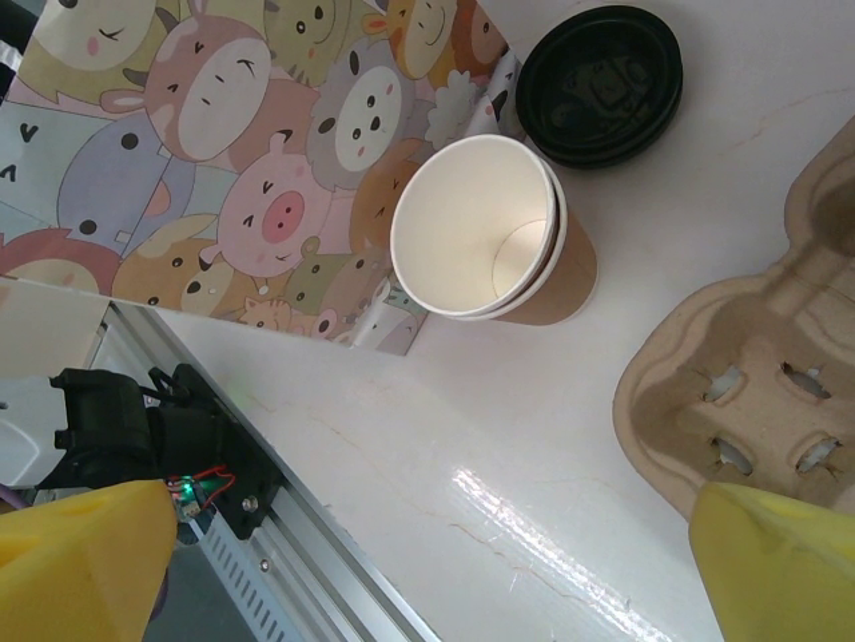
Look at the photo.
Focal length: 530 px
* **offset from gripper axis to the black lid:** right by 0.101 m, up by 0.060 m
* **the black lid depth along approach from the fingertips:** 0.272 m
* **the cup located at [488, 241] lateral side relative to the gripper:** right
